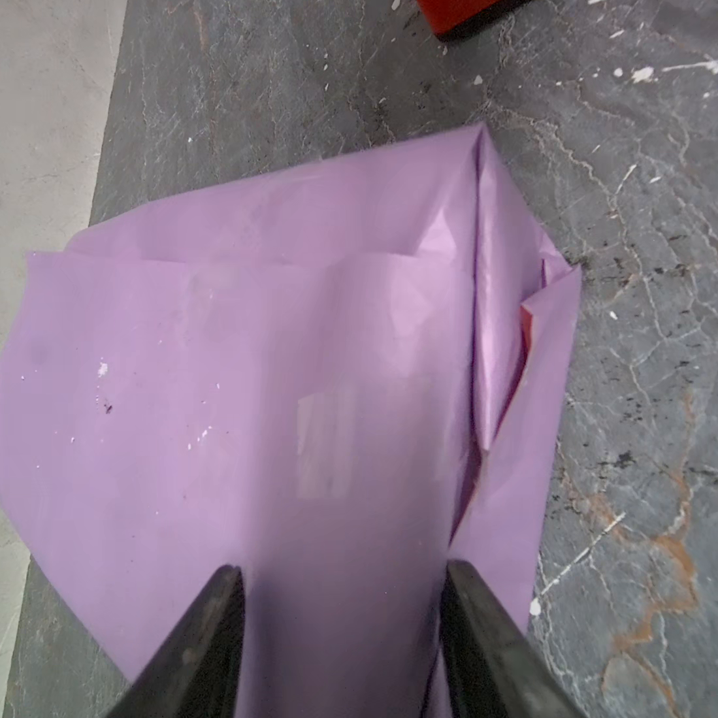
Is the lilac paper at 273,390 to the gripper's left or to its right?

To center on the lilac paper at 273,390, the arm must translate left.

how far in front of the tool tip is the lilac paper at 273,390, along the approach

The fingertips would draw even with the lilac paper at 273,390 after a forward move of 0.9 in.

